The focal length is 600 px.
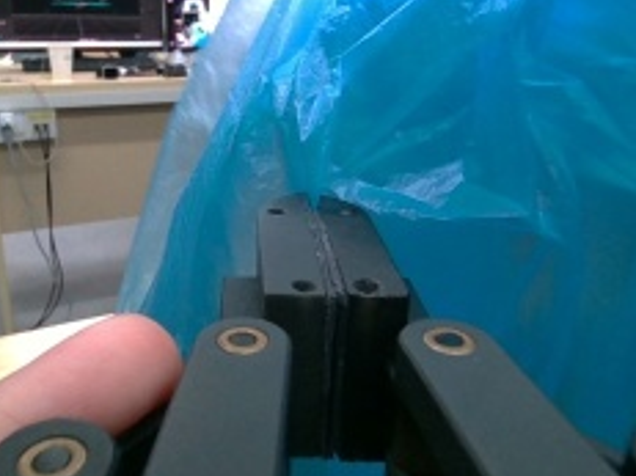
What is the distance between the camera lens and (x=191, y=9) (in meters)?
2.098

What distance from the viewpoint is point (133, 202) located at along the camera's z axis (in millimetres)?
1743

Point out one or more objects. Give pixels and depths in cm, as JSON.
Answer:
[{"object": "blue plastic bag", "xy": [527, 116], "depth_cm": 13.6}]

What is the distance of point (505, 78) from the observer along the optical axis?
13.3 cm

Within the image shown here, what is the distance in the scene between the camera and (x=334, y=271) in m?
0.086

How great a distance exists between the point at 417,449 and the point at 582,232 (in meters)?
0.083

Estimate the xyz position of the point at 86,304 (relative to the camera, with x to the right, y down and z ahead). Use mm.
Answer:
(-768, 220, 1922)

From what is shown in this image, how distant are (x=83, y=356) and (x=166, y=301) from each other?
0.060 metres

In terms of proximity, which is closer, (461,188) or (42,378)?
(42,378)

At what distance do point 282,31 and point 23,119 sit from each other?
62.44 inches

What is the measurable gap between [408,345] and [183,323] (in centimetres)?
6.9

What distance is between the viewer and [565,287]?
138 millimetres

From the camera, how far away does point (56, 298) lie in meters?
1.905

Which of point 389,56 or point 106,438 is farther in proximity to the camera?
point 389,56

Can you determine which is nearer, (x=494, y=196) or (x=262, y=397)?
(x=262, y=397)

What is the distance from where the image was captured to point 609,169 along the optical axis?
14.2cm

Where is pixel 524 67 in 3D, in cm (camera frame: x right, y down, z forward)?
(4.5, -3.8, 13.6)

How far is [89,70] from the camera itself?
1731 millimetres
